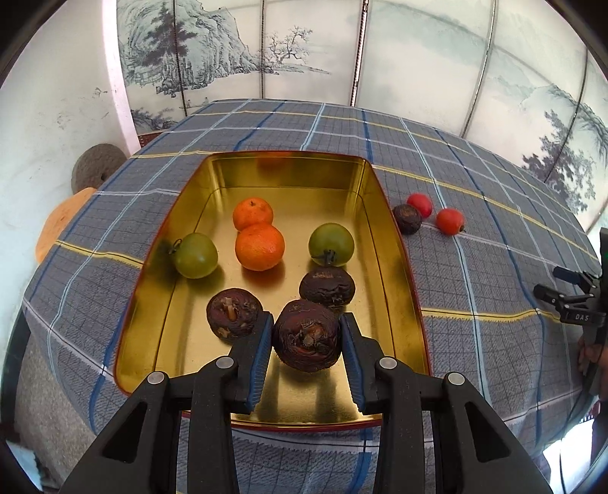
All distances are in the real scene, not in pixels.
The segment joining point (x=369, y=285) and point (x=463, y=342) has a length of 10.1cm.
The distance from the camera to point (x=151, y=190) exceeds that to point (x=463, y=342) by 10.4cm.
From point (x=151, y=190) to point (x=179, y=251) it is 17.3cm.
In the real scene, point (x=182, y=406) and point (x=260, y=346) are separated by 4.1cm, point to point.
